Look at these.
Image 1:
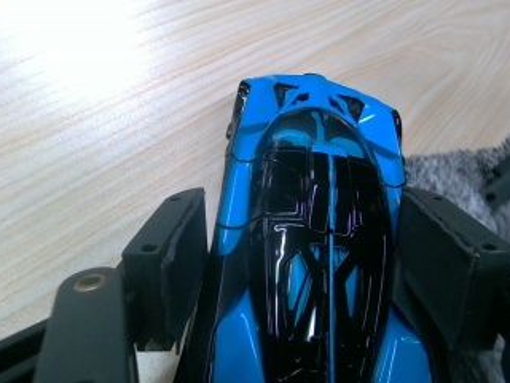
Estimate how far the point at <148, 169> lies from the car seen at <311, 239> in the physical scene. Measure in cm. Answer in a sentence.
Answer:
The distance separating the car seen at <311, 239> and the point at <148, 169> is roughly 8.0 cm.
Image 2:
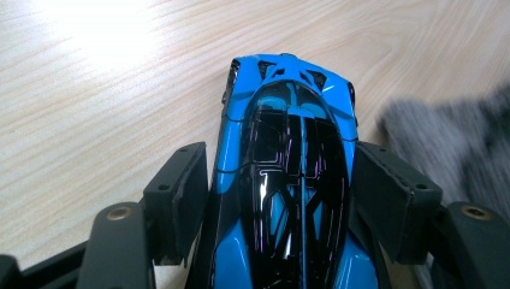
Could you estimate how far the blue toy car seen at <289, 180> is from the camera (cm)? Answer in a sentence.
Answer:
The blue toy car seen at <289, 180> has a depth from the camera of 8.4 cm.
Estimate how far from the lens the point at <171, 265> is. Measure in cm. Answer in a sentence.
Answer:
Looking through the camera, the point at <171, 265> is about 6.9 cm away.
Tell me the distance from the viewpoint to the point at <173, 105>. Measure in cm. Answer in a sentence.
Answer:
The depth of the point at <173, 105> is 14.2 cm.
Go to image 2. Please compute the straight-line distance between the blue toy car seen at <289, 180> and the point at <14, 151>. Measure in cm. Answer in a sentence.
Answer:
The distance of the blue toy car seen at <289, 180> from the point at <14, 151> is about 12.2 cm.
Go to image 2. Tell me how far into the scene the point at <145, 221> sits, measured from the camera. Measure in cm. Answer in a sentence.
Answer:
The image puts the point at <145, 221> at a depth of 6.4 cm.
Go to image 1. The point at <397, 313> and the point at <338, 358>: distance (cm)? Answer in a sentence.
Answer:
The 3D distance between the point at <397, 313> and the point at <338, 358> comes to 1.9 cm.
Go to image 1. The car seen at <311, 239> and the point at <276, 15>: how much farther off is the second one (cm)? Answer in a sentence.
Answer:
Relative to the car seen at <311, 239>, the point at <276, 15> is further back by 12.6 cm.
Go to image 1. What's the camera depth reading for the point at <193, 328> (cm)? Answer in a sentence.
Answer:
The distance between the lens and the point at <193, 328> is 8.2 cm.
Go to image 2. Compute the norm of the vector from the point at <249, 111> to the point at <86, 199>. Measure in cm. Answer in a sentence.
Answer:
The actual distance between the point at <249, 111> and the point at <86, 199> is close to 7.8 cm.
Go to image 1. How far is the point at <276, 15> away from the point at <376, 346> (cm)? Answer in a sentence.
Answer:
The distance separating the point at <276, 15> and the point at <376, 346> is roughly 19.6 cm.
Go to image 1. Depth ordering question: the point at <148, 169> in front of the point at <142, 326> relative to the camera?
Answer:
no
